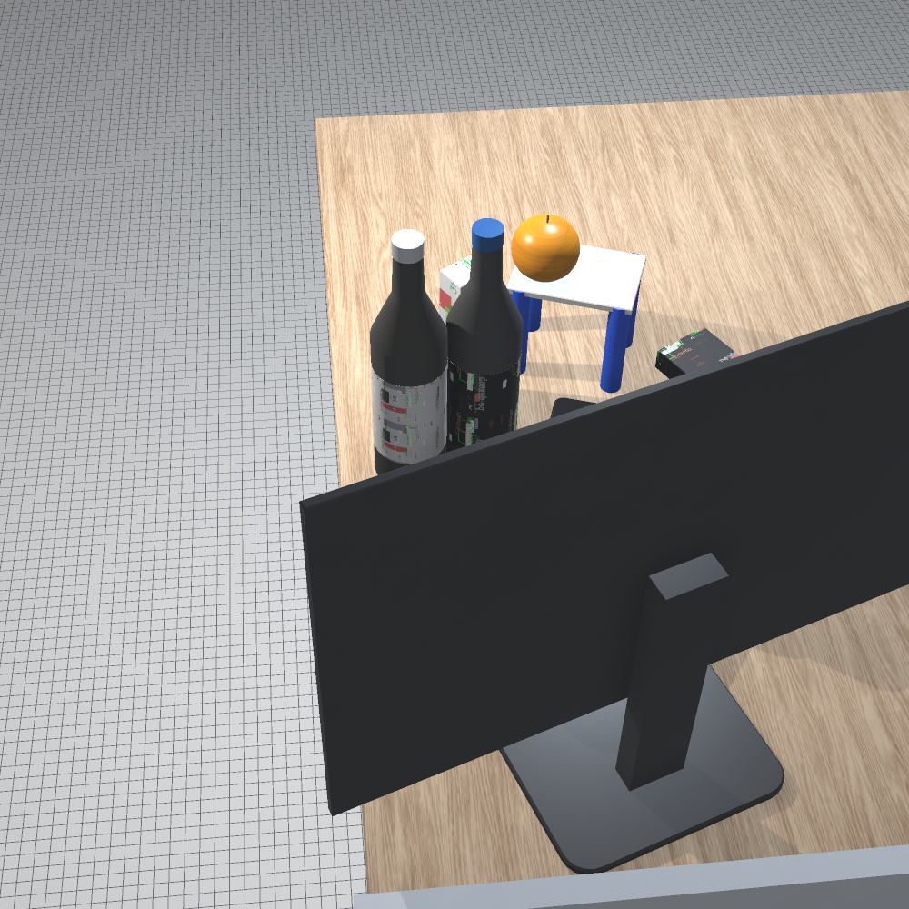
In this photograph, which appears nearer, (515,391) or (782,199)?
(515,391)

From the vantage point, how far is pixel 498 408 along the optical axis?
1.470 m

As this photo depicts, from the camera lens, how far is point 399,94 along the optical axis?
3257mm

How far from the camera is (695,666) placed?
3.831 feet

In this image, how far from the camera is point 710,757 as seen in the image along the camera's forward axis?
1296 mm

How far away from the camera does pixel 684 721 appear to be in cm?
122.5

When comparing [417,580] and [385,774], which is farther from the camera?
[385,774]

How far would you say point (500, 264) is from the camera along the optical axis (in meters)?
1.370

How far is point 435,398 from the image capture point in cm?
144.5

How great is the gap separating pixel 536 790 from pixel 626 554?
30.8 centimetres

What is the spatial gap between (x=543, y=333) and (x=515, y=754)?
57.9 cm

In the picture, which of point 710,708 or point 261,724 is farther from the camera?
point 261,724

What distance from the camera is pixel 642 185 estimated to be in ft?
6.250

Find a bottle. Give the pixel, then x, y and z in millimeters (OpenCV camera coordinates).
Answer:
[483, 346], at (28, -104, 1405)

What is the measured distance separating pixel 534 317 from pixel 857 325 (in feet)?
2.365

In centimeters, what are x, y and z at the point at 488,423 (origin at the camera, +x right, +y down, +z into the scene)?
(3.5, -3.2, 148.0)

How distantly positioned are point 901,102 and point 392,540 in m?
1.418

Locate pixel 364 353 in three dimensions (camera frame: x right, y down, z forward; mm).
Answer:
(-104, -117, 1673)
